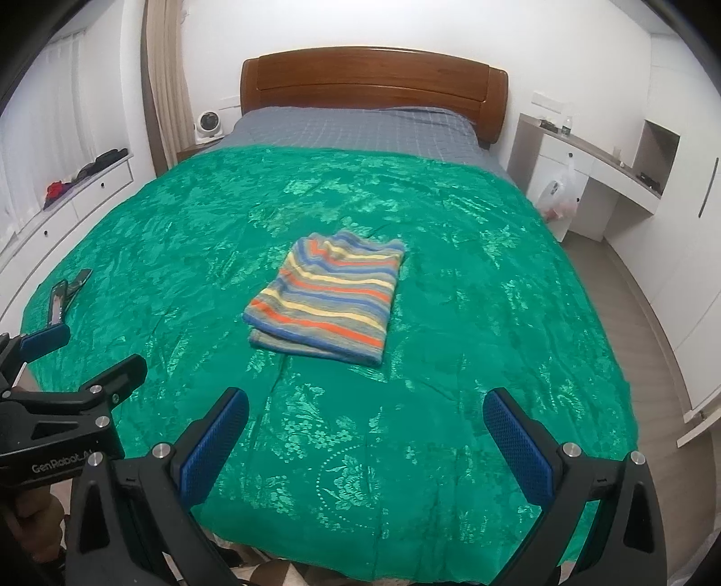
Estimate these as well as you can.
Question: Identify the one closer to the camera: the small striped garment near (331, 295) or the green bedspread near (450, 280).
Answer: The small striped garment is closer to the camera.

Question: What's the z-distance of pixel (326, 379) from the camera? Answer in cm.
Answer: 33.4 cm or so.

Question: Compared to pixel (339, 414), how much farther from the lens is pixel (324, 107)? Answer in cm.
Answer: Around 117.6 cm deeper.

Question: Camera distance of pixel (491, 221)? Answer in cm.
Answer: Estimated at 63.6 cm.

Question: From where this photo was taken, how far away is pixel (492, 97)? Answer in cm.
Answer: 126.5 cm or so.

